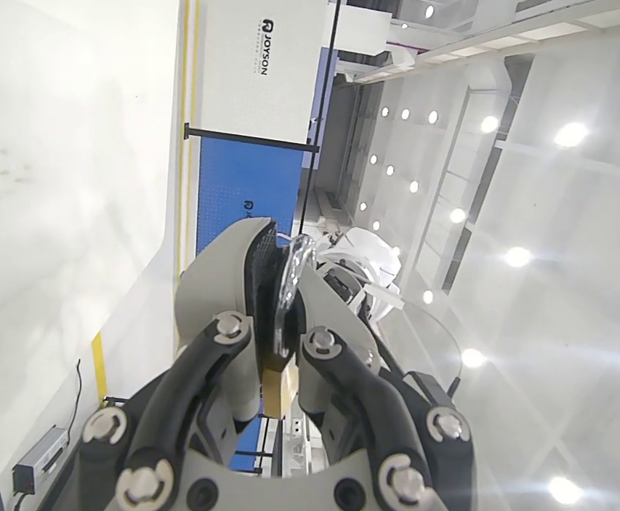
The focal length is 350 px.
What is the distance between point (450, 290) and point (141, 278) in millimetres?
7729

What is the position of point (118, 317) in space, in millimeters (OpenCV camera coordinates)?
(-1223, 399, 2127)

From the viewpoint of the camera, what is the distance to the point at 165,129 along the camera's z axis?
553 mm

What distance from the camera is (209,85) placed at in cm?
273.0

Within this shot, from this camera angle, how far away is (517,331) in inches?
279.89

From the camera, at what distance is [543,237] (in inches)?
286.78

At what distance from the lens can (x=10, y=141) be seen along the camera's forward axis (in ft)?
0.70

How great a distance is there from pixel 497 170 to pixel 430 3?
16.466 ft

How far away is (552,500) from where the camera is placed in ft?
19.02

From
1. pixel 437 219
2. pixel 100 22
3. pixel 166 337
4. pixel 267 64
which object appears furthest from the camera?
pixel 437 219

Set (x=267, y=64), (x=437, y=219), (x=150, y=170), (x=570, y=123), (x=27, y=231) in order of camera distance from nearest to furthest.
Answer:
1. (x=27, y=231)
2. (x=150, y=170)
3. (x=267, y=64)
4. (x=570, y=123)
5. (x=437, y=219)

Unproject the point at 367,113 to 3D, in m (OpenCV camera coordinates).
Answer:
(1.711, -4.237, 10.446)

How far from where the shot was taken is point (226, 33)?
2.57 meters

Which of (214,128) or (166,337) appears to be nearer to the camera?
(214,128)

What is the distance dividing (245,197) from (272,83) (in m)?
0.98

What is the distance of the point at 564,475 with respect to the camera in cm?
573.8

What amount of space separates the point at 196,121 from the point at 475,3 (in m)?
8.84

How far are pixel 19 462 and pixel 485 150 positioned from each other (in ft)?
31.38

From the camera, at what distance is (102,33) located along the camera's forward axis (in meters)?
0.30

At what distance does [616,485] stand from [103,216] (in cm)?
761.5

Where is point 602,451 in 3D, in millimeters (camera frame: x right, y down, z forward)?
(4621, 3103, 5434)

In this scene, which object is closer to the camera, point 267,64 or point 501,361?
point 267,64

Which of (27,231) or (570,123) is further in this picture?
(570,123)
